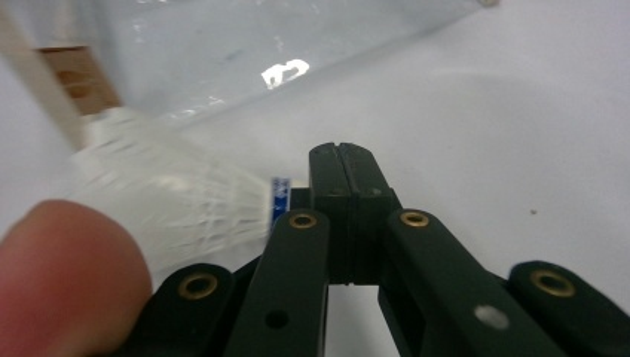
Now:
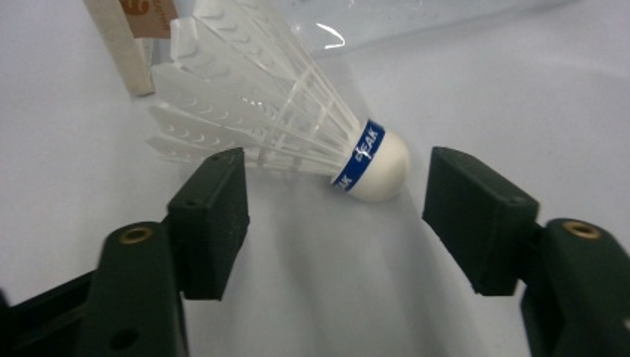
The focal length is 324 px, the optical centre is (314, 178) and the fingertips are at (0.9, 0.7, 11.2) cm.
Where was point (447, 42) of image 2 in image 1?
[356, 70]
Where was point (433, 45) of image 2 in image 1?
[344, 74]
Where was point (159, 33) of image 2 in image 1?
[103, 109]
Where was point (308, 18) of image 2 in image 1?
[235, 73]
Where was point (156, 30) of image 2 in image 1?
[100, 107]
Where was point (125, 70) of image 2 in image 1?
[76, 143]
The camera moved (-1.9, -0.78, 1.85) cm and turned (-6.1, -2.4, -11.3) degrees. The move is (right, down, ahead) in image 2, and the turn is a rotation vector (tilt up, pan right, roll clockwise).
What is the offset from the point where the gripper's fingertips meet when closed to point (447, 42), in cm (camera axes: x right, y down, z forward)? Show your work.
In image 1: (356, 70)
Lens distortion: small
Corrected for the turn = (356, 70) rotated by (6.1, 2.4, 11.3) degrees = (397, 42)
Shift in x = 397 - 447 = -50 px
Pixels from centre = 397 - 314 = 83 px
Depth = (focal length * move right - pixels from centre * move ahead) / shift = (324 * (-1.9) - 83 * 1.85) / (-50) = (-615.6 - 153.55) / (-50) = -769.15 / (-50) = 15.4 cm
Right of the camera = (x - centre x) * depth / focal length = (447 - 314) * 15.4 / 324 = 6.3 cm
Down from the camera = (y - centre y) * depth / focal length = (42 - 178) * 15.4 / 324 = -6.5 cm
From the fingertips = (right, down, depth) - fingertips = (6.3, -6.5, 15.4) - (0.9, 0.7, 11.2) = (5.4, -7.2, 4.2) cm
Between the fingers? no
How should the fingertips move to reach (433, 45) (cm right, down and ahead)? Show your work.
In image 1: (344, 74)
Lens distortion: small
Corrected for the turn = (344, 74) rotated by (6.1, 2.4, 11.3) degrees = (383, 44)
Shift in x = 383 - 433 = -50 px
Pixels from centre = 383 - 314 = 69 px
Depth = (focal length * move right - pixels from centre * move ahead) / shift = (324 * (-1.9) - 69 * 1.85) / (-50) = (-615.6 - 127.65) / (-50) = -743.25 / (-50) = 14.9 cm
Right of the camera = (x - centre x) * depth / focal length = (433 - 314) * 14.9 / 324 = 5.5 cm
Down from the camera = (y - centre y) * depth / focal length = (45 - 178) * 14.9 / 324 = -6.1 cm
From the fingertips = (right, down, depth) - fingertips = (5.5, -6.1, 14.9) - (0.9, 0.7, 11.2) = (4.6, -6.8, 3.7) cm
Between the fingers? no
